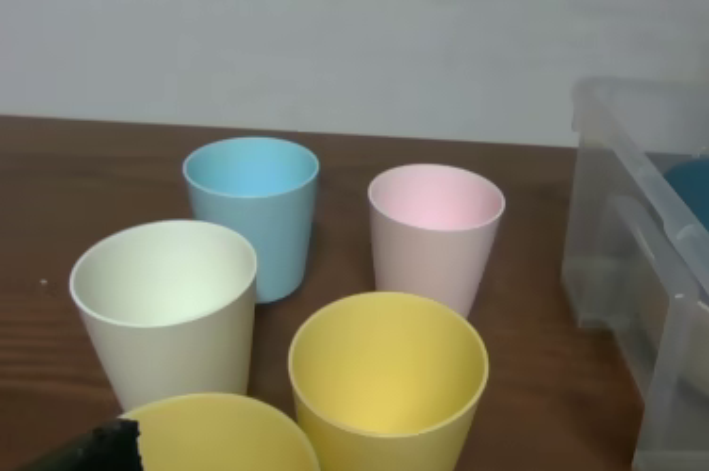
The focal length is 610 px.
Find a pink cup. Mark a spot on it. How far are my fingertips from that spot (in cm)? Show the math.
Where the fingertips would meet: at (416, 447), depth ≈ 9.5 cm
Pink cup: at (438, 204), depth ≈ 37.4 cm
Ahead = object depth − fingertip depth = 37.4 − 9.5 = 27.9 cm
Right of the fingertips ≈ 1.0 cm
Down from the fingertips ≈ -5.0 cm
Straight-line distance = √(ahead² + right² + down²) = √(27.9² + 1.0² + (-5.0)²) = 28.4 cm
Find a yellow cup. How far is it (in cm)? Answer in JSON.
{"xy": [387, 353], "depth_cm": 27.5}
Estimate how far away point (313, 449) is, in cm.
19.9
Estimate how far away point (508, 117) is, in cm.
60.1
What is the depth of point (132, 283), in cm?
28.9
